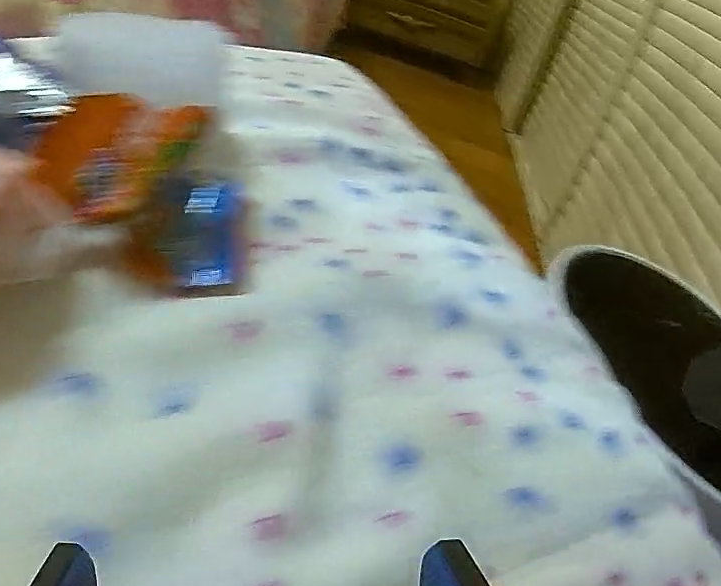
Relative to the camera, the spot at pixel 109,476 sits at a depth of 145 mm.
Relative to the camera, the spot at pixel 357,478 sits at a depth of 169 mm.
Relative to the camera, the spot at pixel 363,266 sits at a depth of 248 mm.
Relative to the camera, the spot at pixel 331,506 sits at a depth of 159 mm.
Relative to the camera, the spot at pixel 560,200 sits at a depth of 1412 mm.
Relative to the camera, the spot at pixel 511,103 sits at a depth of 1938 mm.
